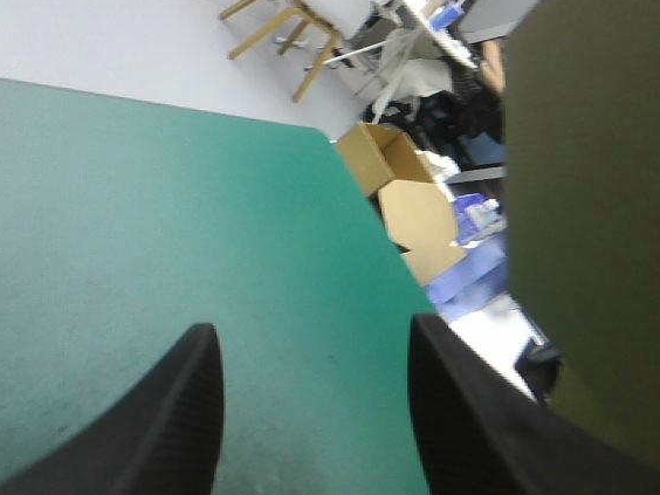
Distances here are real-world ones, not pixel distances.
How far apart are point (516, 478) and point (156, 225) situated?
53.2cm

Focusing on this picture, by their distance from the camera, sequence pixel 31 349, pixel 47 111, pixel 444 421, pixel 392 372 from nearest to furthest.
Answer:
pixel 444 421 < pixel 31 349 < pixel 47 111 < pixel 392 372

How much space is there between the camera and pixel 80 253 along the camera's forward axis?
0.477 meters

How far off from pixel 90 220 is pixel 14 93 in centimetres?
14.8

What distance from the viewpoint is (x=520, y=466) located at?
69mm

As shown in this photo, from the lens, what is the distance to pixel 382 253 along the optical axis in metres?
0.888

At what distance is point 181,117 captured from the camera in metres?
0.702

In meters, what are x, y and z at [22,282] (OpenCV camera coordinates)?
(-0.227, 0.026, 0.426)

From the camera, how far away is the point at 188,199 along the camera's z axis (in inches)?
24.54

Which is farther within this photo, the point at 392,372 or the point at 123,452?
the point at 392,372

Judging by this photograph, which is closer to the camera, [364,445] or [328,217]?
[364,445]

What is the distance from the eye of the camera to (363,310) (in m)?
0.752

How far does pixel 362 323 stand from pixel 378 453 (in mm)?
168

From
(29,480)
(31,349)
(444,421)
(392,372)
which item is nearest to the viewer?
(29,480)

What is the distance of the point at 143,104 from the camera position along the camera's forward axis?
0.660 metres

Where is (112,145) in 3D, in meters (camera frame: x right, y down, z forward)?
(-0.222, -0.104, 0.582)

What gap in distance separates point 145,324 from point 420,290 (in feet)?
1.692

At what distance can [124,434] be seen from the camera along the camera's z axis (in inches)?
3.12

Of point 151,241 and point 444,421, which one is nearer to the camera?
point 444,421

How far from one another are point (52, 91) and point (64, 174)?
0.361 feet

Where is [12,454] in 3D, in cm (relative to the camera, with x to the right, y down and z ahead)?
(-19.7, 12.8, 36.3)

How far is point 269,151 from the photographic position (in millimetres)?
817

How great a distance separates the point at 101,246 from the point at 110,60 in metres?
2.054
